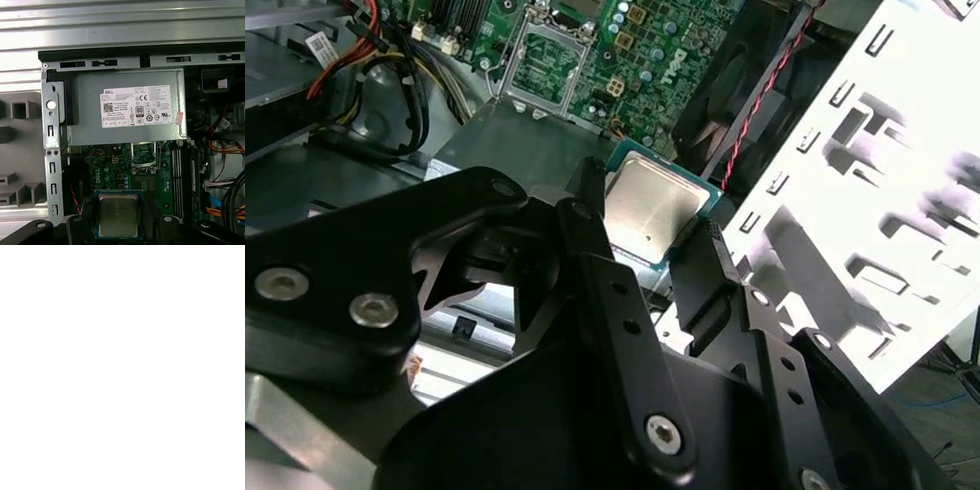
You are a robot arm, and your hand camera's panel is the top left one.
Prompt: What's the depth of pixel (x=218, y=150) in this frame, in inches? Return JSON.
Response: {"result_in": 13.7}

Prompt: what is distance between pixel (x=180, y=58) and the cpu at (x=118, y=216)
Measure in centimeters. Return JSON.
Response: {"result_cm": 16.8}

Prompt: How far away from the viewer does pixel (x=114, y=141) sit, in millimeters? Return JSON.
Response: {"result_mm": 223}

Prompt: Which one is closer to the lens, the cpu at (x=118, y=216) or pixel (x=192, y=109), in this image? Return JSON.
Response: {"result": "cpu at (x=118, y=216)"}

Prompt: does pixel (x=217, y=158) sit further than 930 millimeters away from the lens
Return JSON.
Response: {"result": false}

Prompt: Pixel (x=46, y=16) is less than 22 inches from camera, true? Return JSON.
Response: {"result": true}

